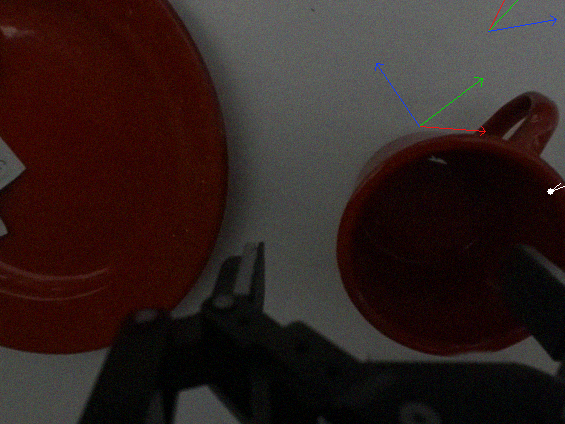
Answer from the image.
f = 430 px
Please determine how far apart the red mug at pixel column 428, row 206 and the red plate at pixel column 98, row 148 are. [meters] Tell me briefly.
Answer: Roughly 0.199 m in a straight line.
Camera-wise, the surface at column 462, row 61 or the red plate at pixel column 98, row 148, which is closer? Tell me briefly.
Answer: The nearer one is the surface at column 462, row 61.
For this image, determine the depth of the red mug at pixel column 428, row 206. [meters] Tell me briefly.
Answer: Looks like 0.242 m.
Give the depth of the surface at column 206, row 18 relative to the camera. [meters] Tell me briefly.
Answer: The depth is 0.237 m.
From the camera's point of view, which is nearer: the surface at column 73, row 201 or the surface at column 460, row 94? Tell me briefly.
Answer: The surface at column 460, row 94 sits closer.
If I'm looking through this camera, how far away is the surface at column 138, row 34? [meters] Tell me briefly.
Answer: The surface at column 138, row 34 sits about 0.229 m away.
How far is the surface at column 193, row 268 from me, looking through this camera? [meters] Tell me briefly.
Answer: About 0.253 m from the camera.
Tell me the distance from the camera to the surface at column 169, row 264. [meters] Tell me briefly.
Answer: About 0.260 m.
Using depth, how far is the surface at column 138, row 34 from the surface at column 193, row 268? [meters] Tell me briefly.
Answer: About 0.129 m apart.
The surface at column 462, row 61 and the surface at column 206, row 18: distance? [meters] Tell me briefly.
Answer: Approximately 0.138 m.
